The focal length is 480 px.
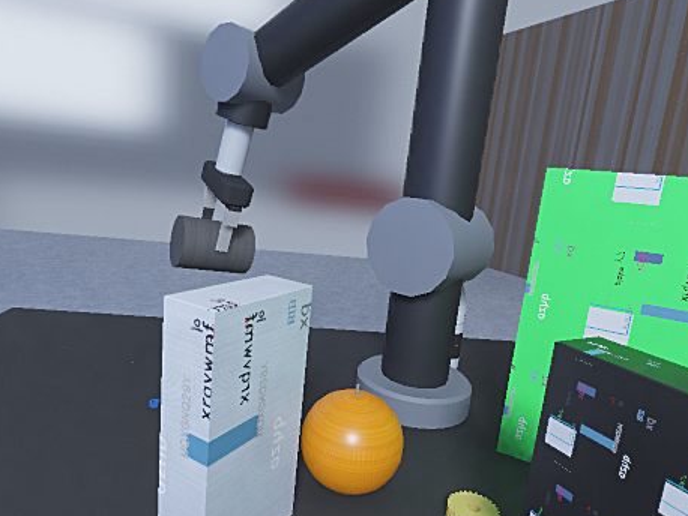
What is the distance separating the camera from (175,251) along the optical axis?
70.9 centimetres

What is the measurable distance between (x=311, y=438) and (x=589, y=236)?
0.284 m

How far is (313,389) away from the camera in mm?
557

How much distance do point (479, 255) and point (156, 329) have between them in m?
0.475

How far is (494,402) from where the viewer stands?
1.884 feet

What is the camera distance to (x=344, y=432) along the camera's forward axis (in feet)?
1.151

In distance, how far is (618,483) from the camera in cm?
21.7

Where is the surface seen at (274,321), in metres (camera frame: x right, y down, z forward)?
(-0.043, 0.039, 0.287)

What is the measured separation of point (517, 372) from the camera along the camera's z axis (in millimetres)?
449

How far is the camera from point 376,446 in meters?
0.351

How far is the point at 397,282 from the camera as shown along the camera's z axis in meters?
0.487

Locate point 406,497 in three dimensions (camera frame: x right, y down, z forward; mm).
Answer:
(50, 194, 383)

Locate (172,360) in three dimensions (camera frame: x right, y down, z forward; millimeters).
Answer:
(-96, 58, 261)

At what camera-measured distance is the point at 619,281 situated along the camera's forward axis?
0.404m
